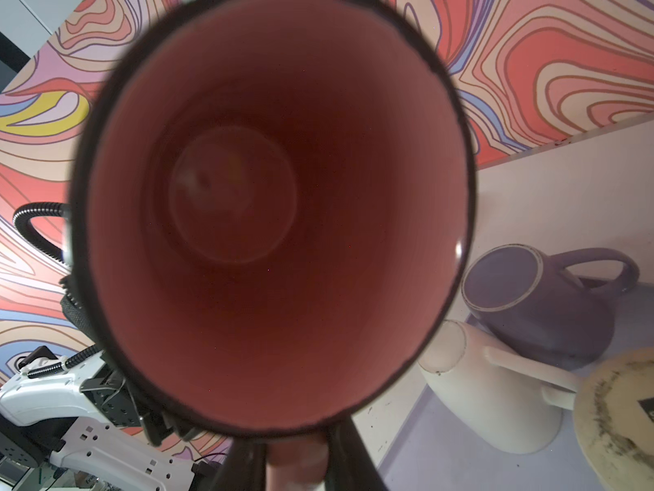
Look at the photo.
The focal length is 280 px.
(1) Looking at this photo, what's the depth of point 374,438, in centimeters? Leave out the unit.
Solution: 39.3
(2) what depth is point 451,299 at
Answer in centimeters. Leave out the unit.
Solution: 7.1
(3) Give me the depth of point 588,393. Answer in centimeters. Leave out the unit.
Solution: 18.8
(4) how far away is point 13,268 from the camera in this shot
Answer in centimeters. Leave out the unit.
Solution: 56.1
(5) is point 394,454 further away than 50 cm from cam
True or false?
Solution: false
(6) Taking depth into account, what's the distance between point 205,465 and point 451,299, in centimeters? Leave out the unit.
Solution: 53.1
